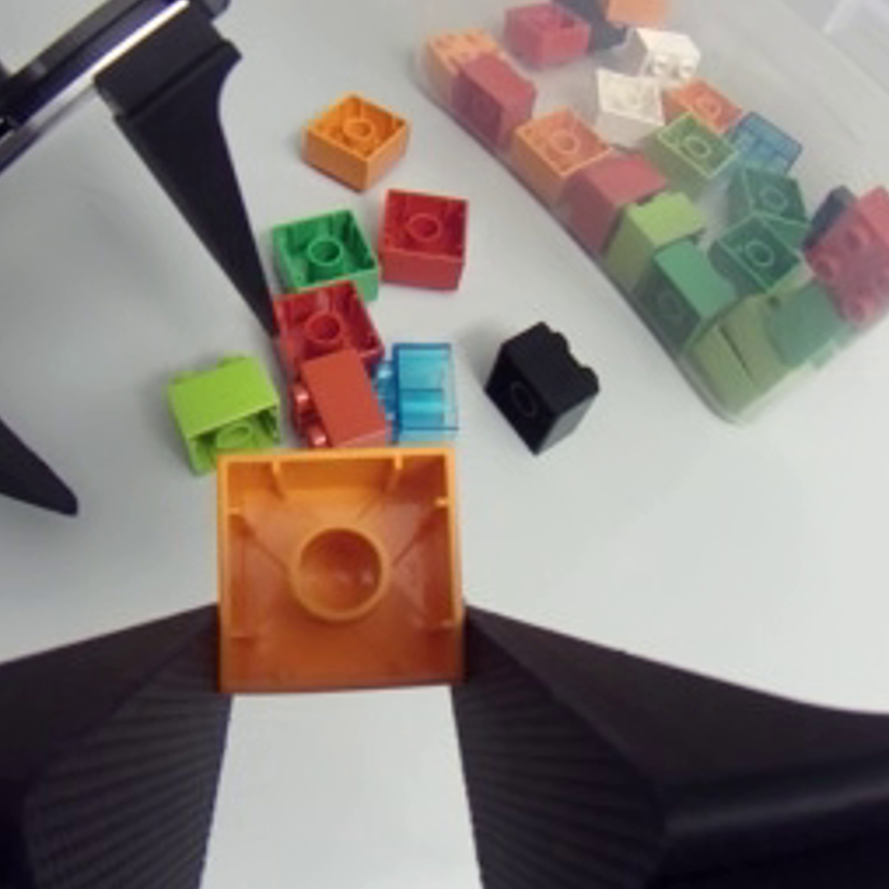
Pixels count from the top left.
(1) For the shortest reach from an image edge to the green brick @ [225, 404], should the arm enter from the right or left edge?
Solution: Left.
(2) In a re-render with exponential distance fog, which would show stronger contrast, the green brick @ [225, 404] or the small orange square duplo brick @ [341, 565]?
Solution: The small orange square duplo brick.
